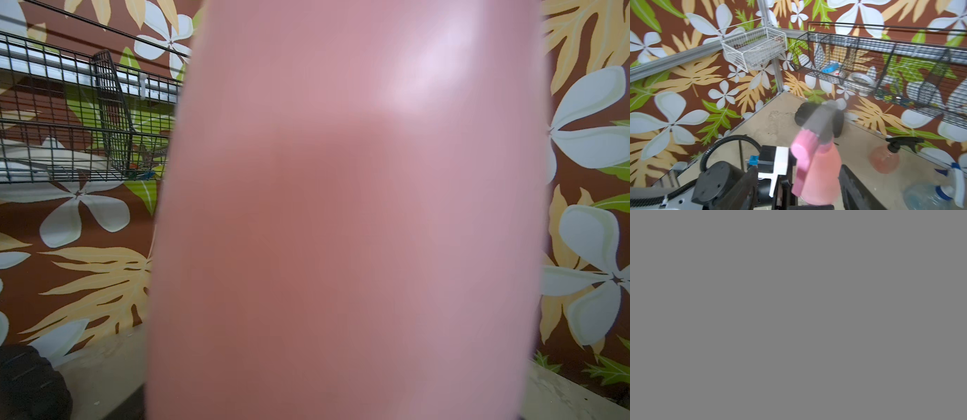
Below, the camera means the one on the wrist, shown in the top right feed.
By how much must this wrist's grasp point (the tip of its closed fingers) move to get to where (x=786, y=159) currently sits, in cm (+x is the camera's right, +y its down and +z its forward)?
(-1.8, 2.8, 8.9)

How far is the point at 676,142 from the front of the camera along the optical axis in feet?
1.757

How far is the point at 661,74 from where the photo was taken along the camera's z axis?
16.70 inches

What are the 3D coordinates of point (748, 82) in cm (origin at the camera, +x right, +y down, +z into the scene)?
(-29.9, -12.5, 72.0)

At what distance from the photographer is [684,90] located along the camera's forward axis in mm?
492

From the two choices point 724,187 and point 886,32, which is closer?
point 724,187

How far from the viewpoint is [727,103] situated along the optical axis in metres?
0.658

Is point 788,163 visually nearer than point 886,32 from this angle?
Yes

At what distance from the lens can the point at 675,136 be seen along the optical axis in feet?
1.710

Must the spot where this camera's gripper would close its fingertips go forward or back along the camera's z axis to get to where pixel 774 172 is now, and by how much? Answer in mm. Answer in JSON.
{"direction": "forward", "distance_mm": 88}

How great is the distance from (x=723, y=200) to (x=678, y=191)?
0.806 ft

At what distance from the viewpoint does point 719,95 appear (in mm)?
612

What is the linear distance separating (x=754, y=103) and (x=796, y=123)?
1.096 ft

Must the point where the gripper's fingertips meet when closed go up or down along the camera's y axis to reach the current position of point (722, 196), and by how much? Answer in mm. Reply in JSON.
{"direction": "down", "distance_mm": 83}

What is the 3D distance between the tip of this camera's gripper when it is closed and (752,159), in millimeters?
122

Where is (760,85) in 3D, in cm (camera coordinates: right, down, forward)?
(-25.1, -12.2, 80.1)

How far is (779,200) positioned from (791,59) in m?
0.666

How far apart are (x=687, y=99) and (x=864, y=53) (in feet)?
2.469

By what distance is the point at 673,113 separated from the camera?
489 mm

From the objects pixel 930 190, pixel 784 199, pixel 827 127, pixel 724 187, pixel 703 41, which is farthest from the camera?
pixel 703 41

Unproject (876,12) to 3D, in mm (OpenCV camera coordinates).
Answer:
(247, -273, 372)

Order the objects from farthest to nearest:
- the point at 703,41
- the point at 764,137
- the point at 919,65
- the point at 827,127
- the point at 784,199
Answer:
the point at 764,137 > the point at 703,41 > the point at 919,65 > the point at 784,199 > the point at 827,127

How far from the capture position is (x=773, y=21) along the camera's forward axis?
0.650m

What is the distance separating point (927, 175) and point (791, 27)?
0.828 meters

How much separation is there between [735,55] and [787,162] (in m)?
0.485

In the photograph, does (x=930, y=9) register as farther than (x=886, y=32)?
No

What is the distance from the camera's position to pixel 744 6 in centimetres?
55.7
